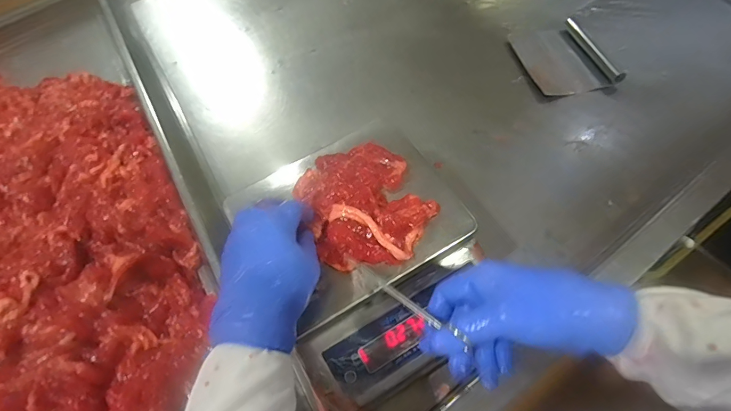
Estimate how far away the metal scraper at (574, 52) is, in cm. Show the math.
Opposite edges: (508, 38), (625, 75)
Real size ≈ 20.7 cm
Size in the image = √((625 - 508)² + (75 - 38)²) = 123 px
Focal length ≈ 410 px
Distance = focal length · real size / size in the image = 410 · 20.7 / 123 = 69.0 cm
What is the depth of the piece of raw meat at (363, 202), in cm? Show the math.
Opposite edges: (318, 255), (439, 204)
Real size ≈ 13.6 cm
Size in the image = √((439 - 318)² + (255 - 204)²) = 131 px
Distance = focal length · real size / size in the image = 410 · 13.6 / 131 = 42.6 cm
